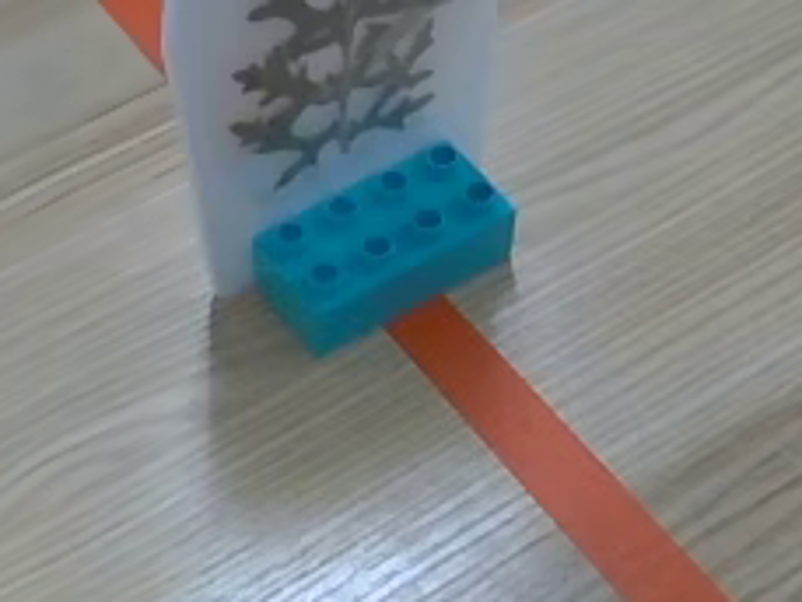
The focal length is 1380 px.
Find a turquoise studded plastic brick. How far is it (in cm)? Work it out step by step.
Location: (411, 232)
Edges: (273, 303), (499, 190)
Size in the image = √((499 − 273)² + (303 − 190)²) = 253 px
Physical size ≈ 6.7 cm
Distance = focal length × physical size / size in the image = 1380 × 6.7 / 253 = 36.5 cm
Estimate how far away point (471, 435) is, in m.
0.35
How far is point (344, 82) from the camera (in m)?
0.34
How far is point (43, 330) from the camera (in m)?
0.39
